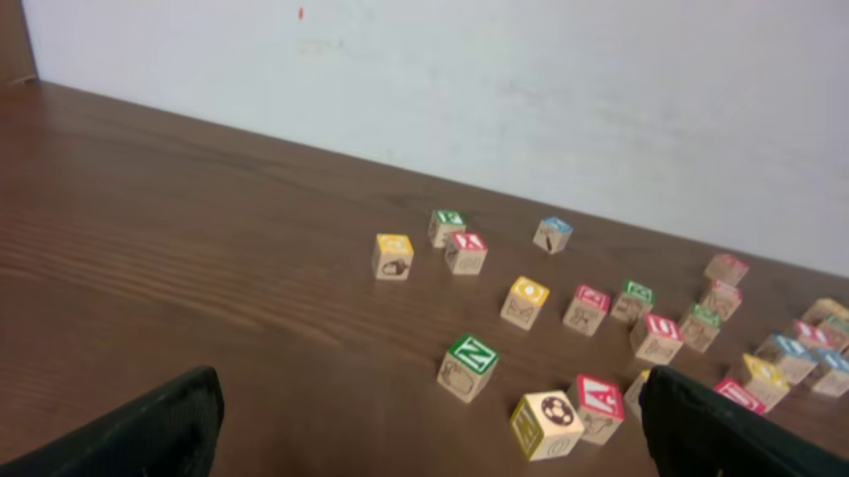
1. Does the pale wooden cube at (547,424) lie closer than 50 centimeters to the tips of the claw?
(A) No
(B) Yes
B
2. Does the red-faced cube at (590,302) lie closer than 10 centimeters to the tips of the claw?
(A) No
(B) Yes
A
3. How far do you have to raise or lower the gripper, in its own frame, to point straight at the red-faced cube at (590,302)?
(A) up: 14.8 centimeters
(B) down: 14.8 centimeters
B
